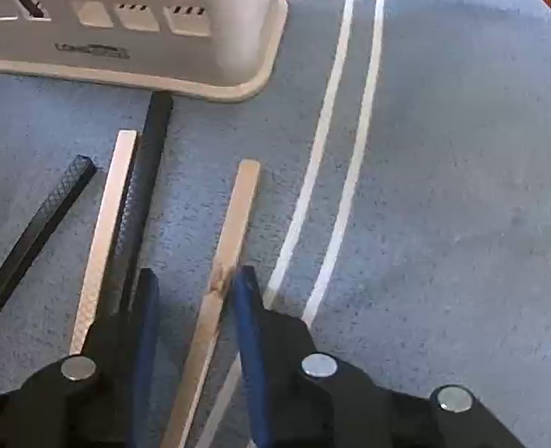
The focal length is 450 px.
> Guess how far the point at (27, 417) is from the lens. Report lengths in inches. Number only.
2.4
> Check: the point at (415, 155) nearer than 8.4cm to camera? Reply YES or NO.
NO
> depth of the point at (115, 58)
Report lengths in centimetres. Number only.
15.0
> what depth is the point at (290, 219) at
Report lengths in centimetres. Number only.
14.1
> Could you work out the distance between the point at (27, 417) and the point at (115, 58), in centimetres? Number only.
13.1
